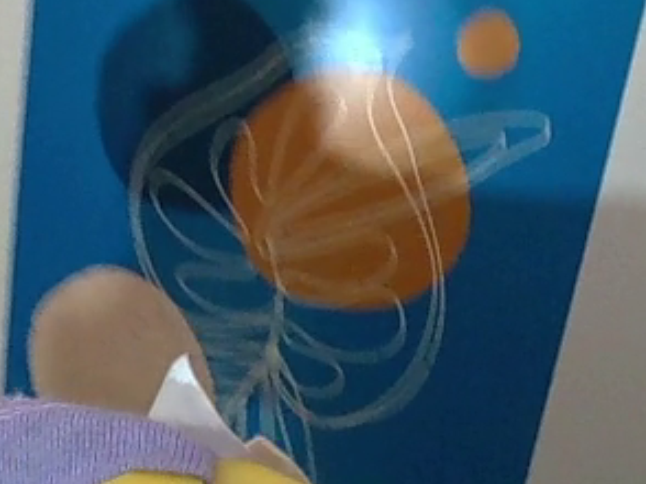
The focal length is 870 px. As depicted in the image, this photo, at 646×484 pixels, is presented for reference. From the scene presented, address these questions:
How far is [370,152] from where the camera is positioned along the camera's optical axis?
553mm

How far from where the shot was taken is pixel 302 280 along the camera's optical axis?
1.929 ft

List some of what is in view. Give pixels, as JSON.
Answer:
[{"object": "small white tag", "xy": [190, 394]}]

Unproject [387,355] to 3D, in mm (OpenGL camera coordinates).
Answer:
(40, -73, -578)

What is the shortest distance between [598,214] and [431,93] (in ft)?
0.385

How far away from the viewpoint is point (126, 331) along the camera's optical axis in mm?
651

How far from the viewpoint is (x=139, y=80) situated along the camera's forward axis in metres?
0.601

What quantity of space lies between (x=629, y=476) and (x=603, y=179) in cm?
17.6

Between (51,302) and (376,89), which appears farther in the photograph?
(51,302)

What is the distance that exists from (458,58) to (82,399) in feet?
1.292

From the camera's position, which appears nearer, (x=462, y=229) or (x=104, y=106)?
(x=462, y=229)

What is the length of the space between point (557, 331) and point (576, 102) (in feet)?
0.441

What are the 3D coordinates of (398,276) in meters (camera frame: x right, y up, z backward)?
(0.047, -0.021, -0.563)

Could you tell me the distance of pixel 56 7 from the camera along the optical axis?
0.613 metres

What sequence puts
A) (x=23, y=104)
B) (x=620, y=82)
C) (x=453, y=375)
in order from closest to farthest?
(x=620, y=82) < (x=453, y=375) < (x=23, y=104)

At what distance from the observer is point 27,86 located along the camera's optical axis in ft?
2.091

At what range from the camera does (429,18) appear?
0.522 meters

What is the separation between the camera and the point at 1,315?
0.695 m
